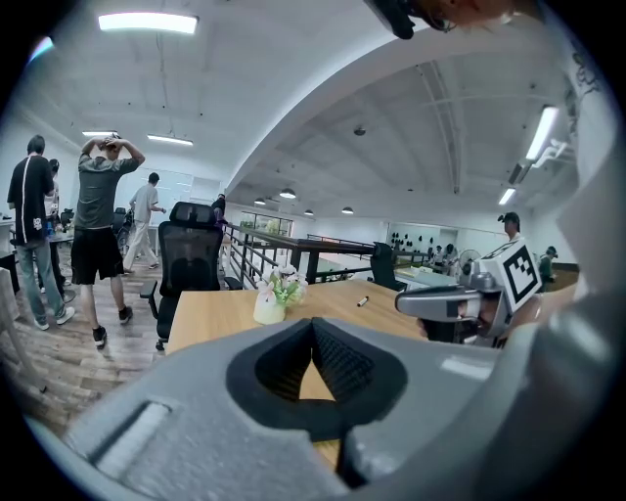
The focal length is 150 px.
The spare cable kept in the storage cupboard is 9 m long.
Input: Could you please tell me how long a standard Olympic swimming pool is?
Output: A standard Olympic swimming pool is 50 metres long.
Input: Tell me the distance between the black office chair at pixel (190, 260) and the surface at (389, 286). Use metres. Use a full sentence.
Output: The real-world distance between the black office chair at pixel (190, 260) and the surface at (389, 286) is approximately 1.78 m.
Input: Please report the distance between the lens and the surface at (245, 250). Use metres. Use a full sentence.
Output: The range from the camera to the surface at (245, 250) is 1.93 m.
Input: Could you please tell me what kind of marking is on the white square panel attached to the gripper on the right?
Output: A black-and-white square marker pattern
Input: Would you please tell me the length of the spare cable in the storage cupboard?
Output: The spare cable is 9 m long.
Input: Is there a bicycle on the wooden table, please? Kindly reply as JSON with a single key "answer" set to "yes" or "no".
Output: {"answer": "no"}
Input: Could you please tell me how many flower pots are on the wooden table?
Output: There is one flower pot on the table.
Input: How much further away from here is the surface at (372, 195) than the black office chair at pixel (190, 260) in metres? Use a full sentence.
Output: Behind the black office chair at pixel (190, 260), at a greater camera distance, sits the surface at (372, 195), by 4.89 m.
